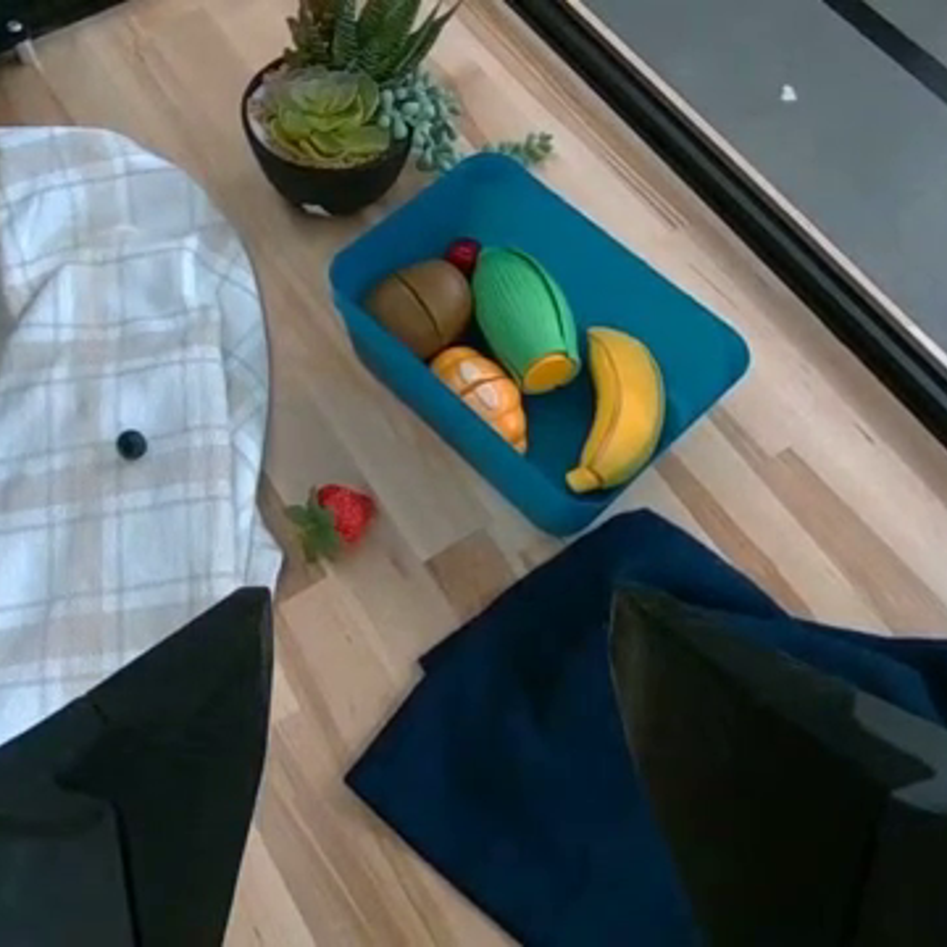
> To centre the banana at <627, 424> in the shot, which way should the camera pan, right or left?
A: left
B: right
B
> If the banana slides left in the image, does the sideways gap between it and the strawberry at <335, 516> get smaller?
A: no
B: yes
B
